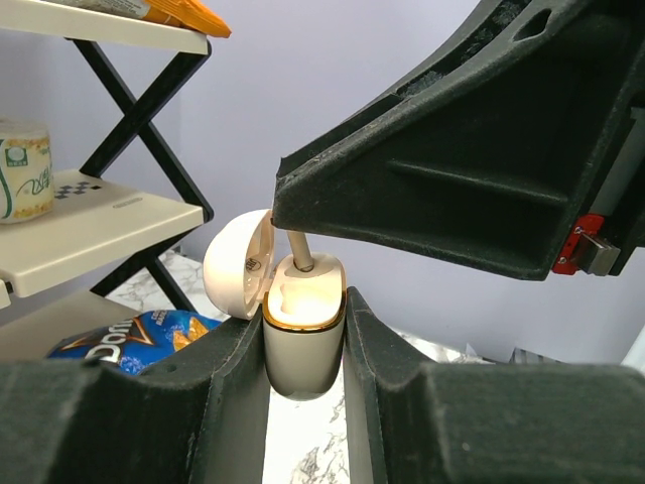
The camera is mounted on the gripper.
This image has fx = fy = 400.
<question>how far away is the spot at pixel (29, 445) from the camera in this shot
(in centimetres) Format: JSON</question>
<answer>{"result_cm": 3.1}</answer>
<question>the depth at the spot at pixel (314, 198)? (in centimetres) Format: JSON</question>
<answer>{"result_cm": 11.5}</answer>
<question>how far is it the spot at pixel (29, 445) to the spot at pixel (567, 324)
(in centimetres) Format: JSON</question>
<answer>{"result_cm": 77.3}</answer>
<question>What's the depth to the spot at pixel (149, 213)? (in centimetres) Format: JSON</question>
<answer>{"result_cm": 47.3}</answer>
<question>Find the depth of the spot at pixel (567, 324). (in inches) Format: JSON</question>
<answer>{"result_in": 26.0}</answer>
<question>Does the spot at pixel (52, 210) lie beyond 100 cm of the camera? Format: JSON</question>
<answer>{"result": false}</answer>
